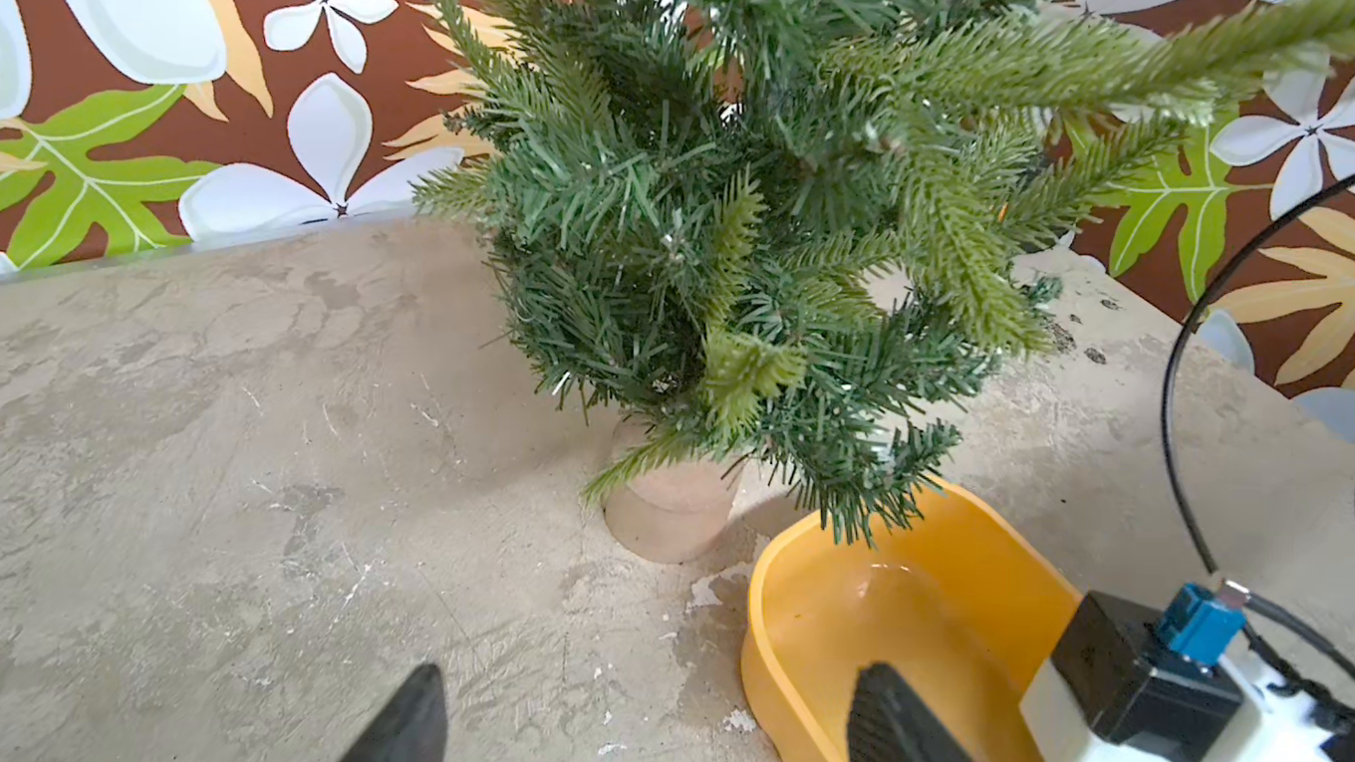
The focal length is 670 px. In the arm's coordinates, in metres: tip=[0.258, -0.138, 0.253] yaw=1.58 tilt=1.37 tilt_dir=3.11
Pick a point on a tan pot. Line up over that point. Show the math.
Tan pot: pixel (668, 505)
Spot straight below the gripper: below the image
Error right in the image ≈ 0.039 m
Error up in the image ≈ 0.181 m
Image right, in the arm's axes = (cos(yaw), sin(yaw)) = (cos(1.58), sin(1.58)) = (-0.009, 1.000)
Image up, in the arm's axes = (-sin(yaw), cos(yaw)) = (-1.000, -0.009)
Move = error right × image right + error up × image up = 0.039 × (-0.009, 1.000) + 0.181 × (-1.000, -0.009) = (-0.181, 0.037) m
Target = tip + move = (0.258, -0.138) + (-0.181, 0.037) = (0.077, -0.101) m
Length of the move = √((-0.181)² + 0.037²) = 0.185 m
Lined up before moving (within 0.02 m)? 0.185 ≥ 0.02, so no
